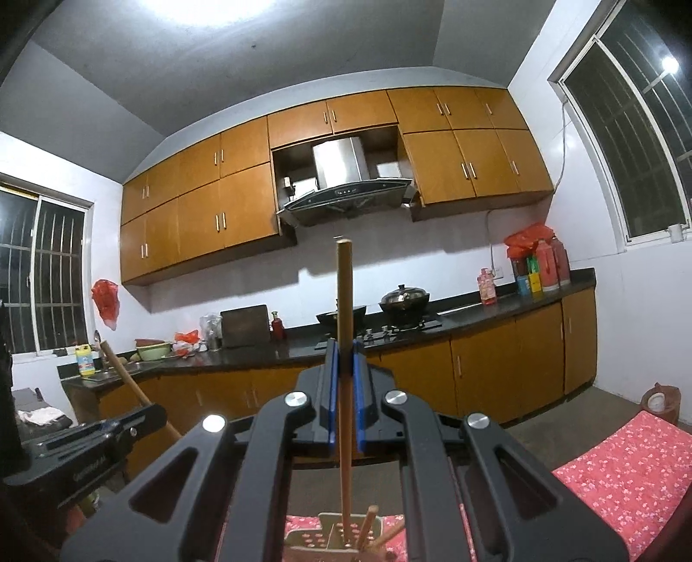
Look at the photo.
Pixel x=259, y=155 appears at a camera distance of 1.65 meters.
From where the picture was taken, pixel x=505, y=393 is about 1.24 meters away.
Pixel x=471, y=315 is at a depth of 1.47 meters.
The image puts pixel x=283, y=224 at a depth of 1.70 meters.
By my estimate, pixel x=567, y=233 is 1.44 meters from the camera.
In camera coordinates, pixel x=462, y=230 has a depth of 1.87 meters.
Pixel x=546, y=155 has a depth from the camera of 1.41 meters.
